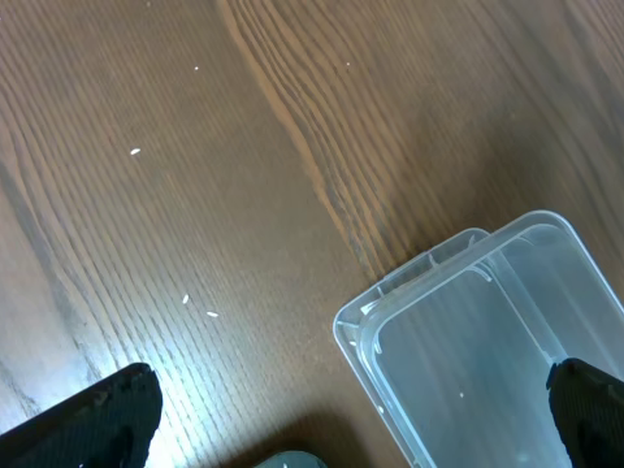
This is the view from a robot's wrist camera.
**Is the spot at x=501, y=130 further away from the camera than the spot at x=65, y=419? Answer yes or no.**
yes

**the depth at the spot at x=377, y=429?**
29.9 centimeters

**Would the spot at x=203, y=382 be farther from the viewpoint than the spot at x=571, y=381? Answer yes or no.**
yes

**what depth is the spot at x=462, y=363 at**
30.5 centimeters

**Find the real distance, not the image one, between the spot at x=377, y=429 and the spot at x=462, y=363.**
7.9 centimeters

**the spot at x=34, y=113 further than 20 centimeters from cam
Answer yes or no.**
yes

